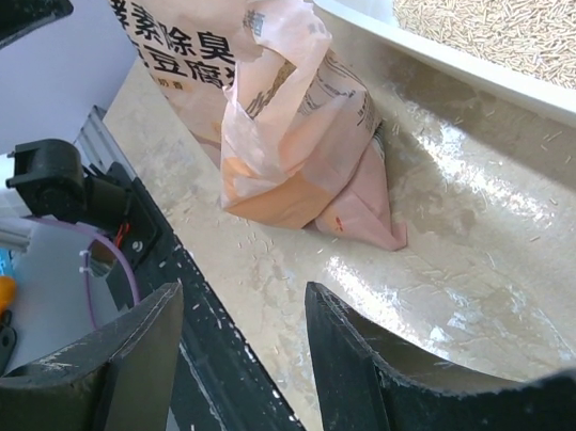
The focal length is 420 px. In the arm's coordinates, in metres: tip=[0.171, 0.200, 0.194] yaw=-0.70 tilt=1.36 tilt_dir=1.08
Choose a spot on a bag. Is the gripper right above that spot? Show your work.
Bag: at (250, 74)
Spot straight below the gripper: (434, 347)
Error right in the picture: about -0.003 m
Error up in the picture: about 0.109 m
Picture right, in the arm's axes = (cos(yaw), sin(yaw)) = (cos(-0.70), sin(-0.70)) = (0.765, -0.644)
Picture up, in the arm's axes = (-sin(yaw), cos(yaw)) = (0.644, 0.765)
Move = error right * picture right + error up * picture up = -0.003 * (0.765, -0.644) + 0.109 * (0.644, 0.765) = (0.068, 0.085) m
New position = tip + move = (0.171, 0.200) + (0.068, 0.085) = (0.239, 0.285) m
Distance to move = sqrt(0.068^2 + 0.085^2) = 0.109 m
Lined up (within 0.02 m)? 0.109 >= 0.02, so no
